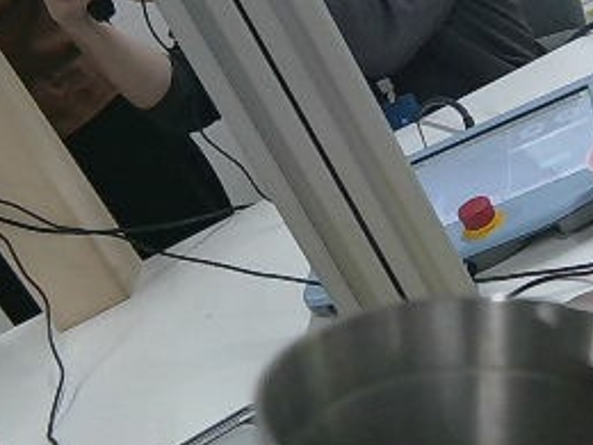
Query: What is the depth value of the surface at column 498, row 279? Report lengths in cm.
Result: I'd say 79.2 cm.
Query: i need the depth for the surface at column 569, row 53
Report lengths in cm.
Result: Maybe 114.4 cm.
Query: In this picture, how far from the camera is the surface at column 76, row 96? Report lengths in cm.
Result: 159.7 cm or so.
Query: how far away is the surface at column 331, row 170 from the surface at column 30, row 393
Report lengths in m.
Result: approx 0.716 m
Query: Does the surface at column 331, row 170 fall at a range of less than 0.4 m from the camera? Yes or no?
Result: no
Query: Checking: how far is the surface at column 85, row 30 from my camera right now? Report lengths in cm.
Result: Roughly 116.2 cm.
